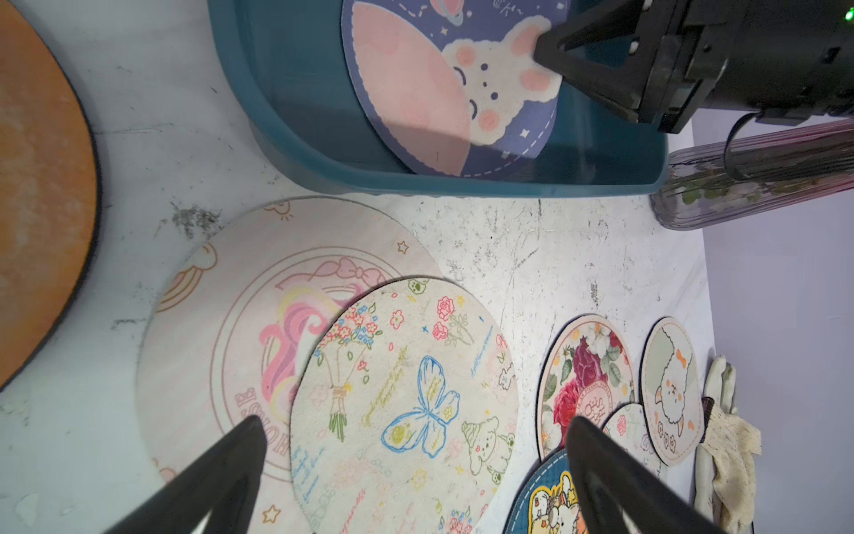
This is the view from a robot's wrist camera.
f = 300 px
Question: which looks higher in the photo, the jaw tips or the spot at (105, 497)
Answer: The jaw tips.

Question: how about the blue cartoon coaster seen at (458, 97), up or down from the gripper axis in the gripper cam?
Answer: Up.

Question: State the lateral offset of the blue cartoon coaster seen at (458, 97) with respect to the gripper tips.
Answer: Right 28 mm.

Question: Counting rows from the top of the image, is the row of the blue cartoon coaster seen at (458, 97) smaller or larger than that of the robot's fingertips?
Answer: Smaller.

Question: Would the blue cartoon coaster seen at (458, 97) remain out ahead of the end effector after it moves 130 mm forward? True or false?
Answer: True.

